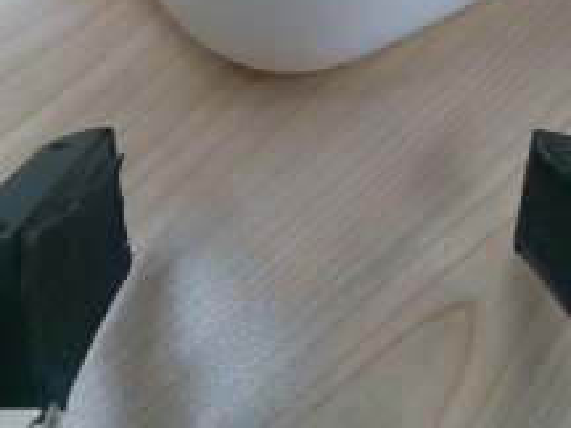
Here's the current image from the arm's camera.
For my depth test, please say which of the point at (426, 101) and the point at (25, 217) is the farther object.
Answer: the point at (426, 101)
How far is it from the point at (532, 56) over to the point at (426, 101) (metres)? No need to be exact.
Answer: ~0.03 meters
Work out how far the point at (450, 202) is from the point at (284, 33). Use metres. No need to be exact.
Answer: ~0.05 meters
